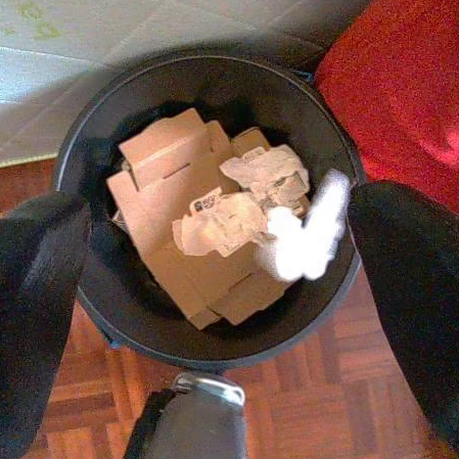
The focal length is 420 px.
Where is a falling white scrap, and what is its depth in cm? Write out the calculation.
Location: (310, 238)
Opposite edges: (268, 214), (344, 235)
Size in the image = sqrt((344 - 268)^2 + (235 - 214)^2) = 79 px
Physical size: about 7.8 cm
Distance from the camera = focal length * physical size / size in the image = 420 * 7.8 / 79 = 41.5 cm
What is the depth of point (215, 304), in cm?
47.3
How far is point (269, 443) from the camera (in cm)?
67.3
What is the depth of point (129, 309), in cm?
42.9
